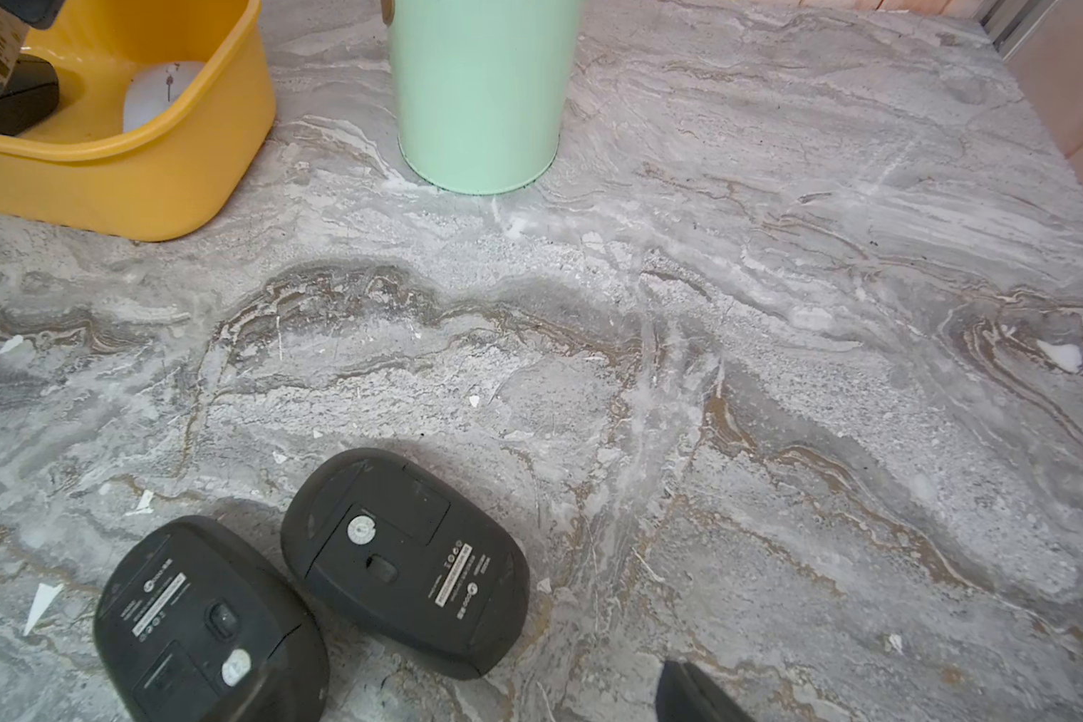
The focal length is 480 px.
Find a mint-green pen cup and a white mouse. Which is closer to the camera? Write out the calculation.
Mint-green pen cup: at (484, 51), depth ≈ 23.7 cm
White mouse: at (160, 84), depth ≈ 29.9 cm
Compare the depths: 23.7 < 29.9
Closer to the camera: mint-green pen cup
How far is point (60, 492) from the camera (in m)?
0.22
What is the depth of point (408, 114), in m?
0.28
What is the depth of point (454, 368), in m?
0.25
